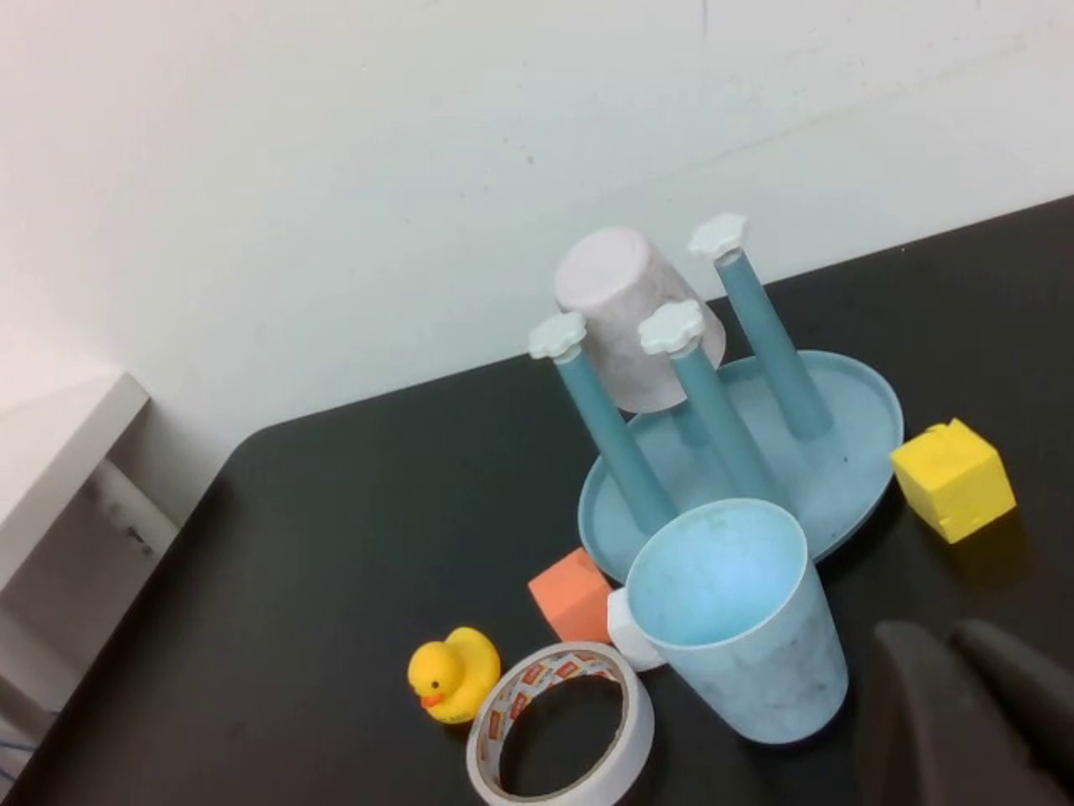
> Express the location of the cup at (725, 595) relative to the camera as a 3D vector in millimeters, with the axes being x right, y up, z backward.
(85, -76, -427)
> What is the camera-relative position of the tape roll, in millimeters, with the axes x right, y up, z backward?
(25, -116, -482)
